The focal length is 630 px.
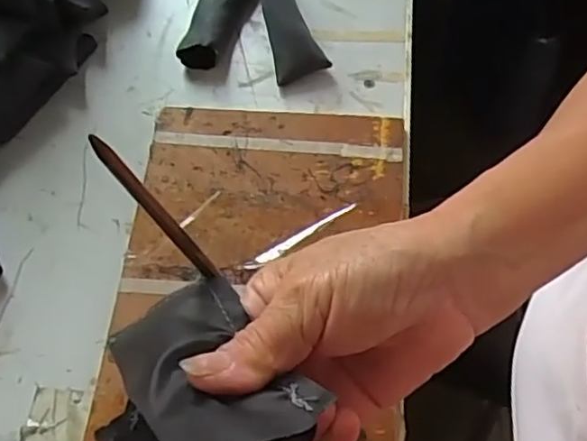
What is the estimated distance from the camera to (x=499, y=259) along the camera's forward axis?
0.795ft

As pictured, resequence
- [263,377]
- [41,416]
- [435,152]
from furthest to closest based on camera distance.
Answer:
[435,152] > [41,416] > [263,377]

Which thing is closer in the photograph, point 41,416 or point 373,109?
point 41,416

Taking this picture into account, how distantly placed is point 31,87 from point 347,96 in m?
0.227

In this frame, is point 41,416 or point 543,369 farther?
point 41,416

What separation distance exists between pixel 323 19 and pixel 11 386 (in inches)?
13.30

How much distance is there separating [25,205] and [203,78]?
0.513ft

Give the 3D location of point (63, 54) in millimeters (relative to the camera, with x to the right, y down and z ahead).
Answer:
(-170, -123, 471)

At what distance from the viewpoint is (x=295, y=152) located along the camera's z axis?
1.437 feet

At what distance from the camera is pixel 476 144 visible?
0.981 metres

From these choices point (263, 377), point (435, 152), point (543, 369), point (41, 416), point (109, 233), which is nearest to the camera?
point (263, 377)

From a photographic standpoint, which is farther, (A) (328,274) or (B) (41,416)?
(B) (41,416)

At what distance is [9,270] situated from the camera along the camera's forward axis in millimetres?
436

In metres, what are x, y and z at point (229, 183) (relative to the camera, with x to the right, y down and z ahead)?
(-0.043, -0.026, 0.435)

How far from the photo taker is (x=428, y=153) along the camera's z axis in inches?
39.24

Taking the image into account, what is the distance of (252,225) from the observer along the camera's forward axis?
16.61 inches

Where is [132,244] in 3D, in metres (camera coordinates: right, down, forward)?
(-0.105, 0.015, 0.424)

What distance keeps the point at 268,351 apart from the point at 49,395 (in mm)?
233

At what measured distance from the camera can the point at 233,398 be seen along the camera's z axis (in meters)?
0.221

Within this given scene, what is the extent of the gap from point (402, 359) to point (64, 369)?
0.249 metres

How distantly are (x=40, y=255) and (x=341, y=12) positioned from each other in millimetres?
286

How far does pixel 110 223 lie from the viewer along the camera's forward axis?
44.6 centimetres

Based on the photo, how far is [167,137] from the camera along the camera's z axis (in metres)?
0.452
